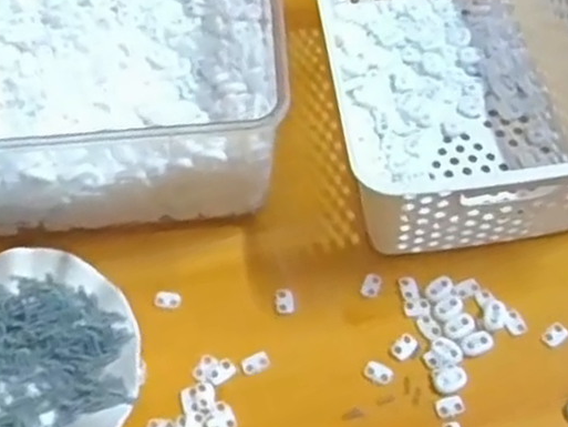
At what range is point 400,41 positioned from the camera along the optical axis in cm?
68.5

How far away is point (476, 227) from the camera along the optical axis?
54.1 centimetres

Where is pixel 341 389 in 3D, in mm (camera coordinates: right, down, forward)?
(39, 116, 532)

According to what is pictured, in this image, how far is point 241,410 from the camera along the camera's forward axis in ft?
1.733

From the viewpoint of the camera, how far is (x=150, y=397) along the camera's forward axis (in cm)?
54.6

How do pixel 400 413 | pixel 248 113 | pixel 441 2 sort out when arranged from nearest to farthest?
pixel 400 413 → pixel 248 113 → pixel 441 2

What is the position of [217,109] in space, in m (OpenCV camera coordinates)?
(-0.050, -0.080, 0.593)

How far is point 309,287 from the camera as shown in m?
0.573

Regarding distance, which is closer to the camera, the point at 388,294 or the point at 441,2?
the point at 388,294

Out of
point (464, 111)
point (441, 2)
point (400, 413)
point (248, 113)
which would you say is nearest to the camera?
point (400, 413)

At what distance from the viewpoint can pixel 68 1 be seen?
68.2 cm

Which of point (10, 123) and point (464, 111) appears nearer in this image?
point (10, 123)

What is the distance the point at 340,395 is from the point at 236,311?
9.9 centimetres

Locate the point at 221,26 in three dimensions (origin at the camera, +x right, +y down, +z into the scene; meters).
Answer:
(-0.053, -0.160, 0.655)

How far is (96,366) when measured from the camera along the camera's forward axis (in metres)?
0.536

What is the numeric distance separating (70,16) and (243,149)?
248 mm

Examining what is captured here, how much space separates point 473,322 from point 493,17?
11.78 inches

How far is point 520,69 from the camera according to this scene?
65.6cm

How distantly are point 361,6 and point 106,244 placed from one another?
31.5 centimetres

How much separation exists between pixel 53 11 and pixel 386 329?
395mm

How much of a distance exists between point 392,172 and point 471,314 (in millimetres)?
132

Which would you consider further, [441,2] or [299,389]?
[441,2]

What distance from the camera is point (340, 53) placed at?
670mm
